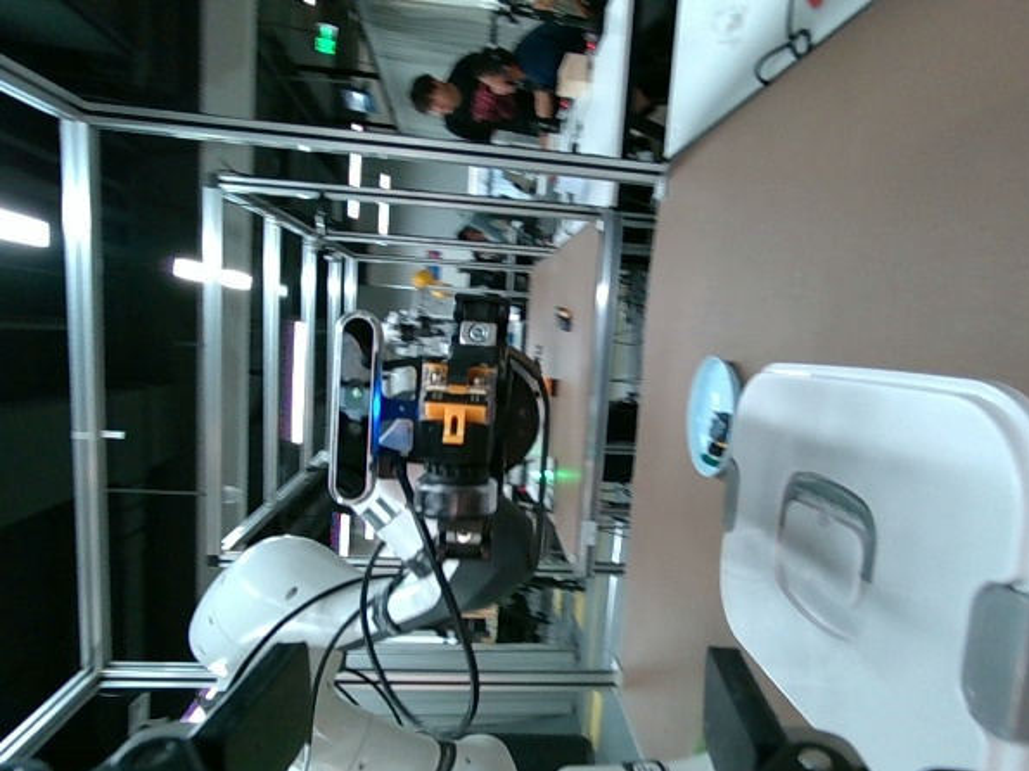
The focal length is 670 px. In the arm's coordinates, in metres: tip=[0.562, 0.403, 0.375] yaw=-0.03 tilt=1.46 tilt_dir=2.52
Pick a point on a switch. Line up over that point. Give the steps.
Switch: at (453, 412)
Spot straight below the gripper: right of the image
Offset right in the image ≈ -0.149 m
Offset up in the image ≈ 0.146 m
Image right, in the arm's axes = (cos(yaw), sin(yaw)) = (cos(-0.03), sin(-0.03)) = (1.000, -0.030)
Image up, in the arm's axes = (-sin(yaw), cos(yaw)) = (0.030, 1.000)
Move = offset right × image right + offset up × image up = -0.149 × (1.000, -0.030) + 0.146 × (0.030, 1.000) = (-0.145, 0.150) m
New position = tip + move = (0.562, 0.403) + (-0.145, 0.150) = (0.417, 0.553) m
Length of the move = √((-0.145)² + 0.150²) = 0.209 m
Lined up to begin with (within 0.02 m)? 0.209 ≥ 0.02, so no
